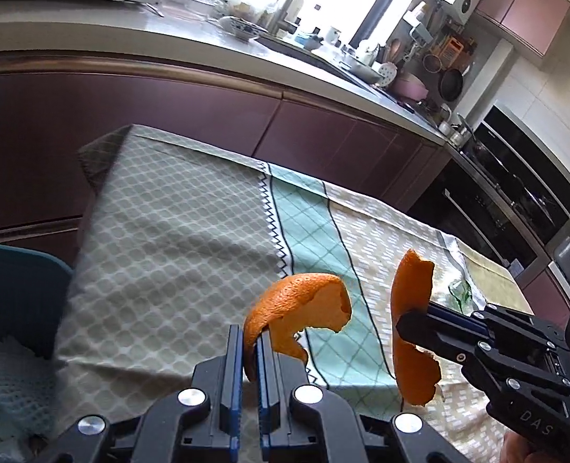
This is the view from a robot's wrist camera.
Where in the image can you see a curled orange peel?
[296, 310]

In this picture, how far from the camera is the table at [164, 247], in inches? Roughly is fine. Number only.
9

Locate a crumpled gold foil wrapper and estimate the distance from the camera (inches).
Not found

